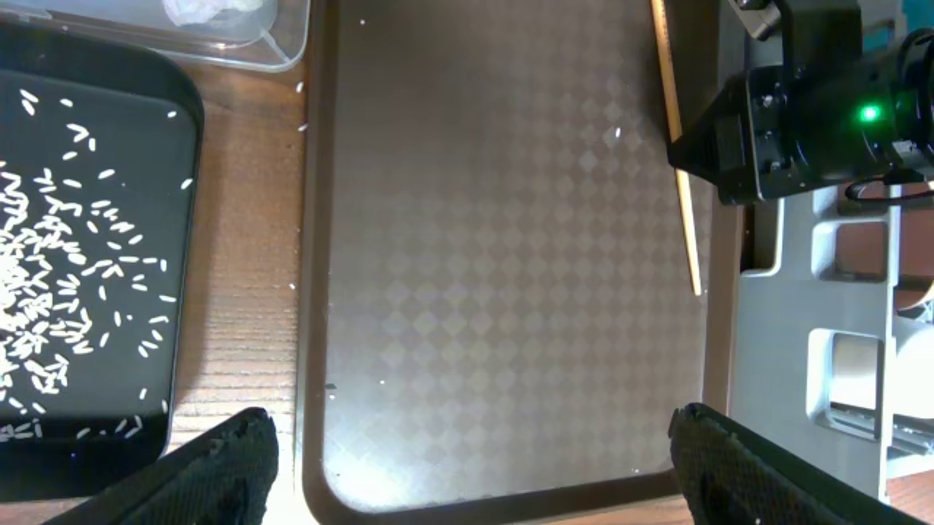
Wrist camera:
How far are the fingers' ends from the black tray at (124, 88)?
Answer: I'd put it at 237 mm.
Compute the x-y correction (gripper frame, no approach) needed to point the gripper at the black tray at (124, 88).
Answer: Move the gripper 164 mm to the left and 49 mm up.
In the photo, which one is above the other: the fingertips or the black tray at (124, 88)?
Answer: The black tray at (124, 88) appears above the fingertips in the photo.
